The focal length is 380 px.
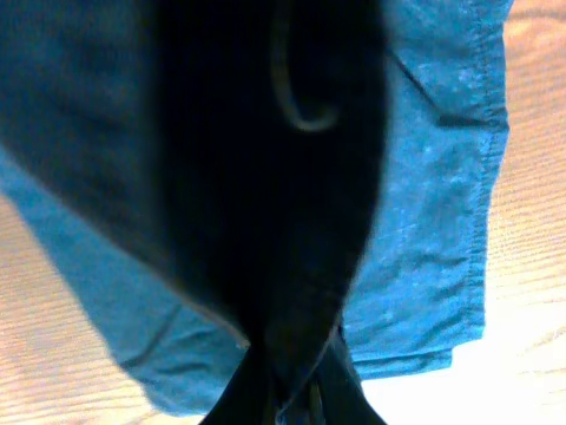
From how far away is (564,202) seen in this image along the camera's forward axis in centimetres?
23.2

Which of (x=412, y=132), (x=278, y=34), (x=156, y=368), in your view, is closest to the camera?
(x=278, y=34)

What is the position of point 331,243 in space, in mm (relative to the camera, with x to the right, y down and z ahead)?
(29, 19, 229)

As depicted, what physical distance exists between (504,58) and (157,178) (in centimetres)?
19.8

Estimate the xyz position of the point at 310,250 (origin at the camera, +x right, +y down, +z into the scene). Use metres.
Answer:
(0.017, 0.023, 0.228)

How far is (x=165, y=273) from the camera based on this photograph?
0.237 meters

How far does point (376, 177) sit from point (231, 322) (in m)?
0.127

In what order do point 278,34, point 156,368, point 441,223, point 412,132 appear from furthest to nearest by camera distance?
point 156,368 → point 441,223 → point 412,132 → point 278,34

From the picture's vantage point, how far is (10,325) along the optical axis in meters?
0.262

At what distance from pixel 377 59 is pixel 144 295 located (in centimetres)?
19.7

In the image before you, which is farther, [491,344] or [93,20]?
[491,344]

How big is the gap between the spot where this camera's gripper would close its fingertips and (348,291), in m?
0.149

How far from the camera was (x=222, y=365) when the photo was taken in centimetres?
25.7

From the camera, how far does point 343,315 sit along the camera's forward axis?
0.802ft

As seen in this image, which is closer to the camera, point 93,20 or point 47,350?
point 93,20

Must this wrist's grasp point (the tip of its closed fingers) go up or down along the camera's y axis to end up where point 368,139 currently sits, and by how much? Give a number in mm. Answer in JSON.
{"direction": "up", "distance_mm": 74}

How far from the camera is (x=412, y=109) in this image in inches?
8.01

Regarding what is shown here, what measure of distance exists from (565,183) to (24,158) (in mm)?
319

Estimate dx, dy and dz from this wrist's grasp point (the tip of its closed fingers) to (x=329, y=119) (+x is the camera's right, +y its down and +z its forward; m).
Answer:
(0.024, -0.084, 0.113)

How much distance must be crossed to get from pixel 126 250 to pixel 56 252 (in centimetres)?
4.7

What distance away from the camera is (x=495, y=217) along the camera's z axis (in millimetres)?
235

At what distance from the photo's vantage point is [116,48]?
0.193 m

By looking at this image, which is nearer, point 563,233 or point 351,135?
point 351,135

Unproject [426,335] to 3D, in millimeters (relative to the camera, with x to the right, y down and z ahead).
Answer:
(99, 85, 262)

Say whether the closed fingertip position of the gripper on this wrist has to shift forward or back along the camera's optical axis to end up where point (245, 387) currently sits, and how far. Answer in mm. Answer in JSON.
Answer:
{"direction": "back", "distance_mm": 29}

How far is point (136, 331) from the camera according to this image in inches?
10.19

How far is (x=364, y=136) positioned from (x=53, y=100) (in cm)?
16.9
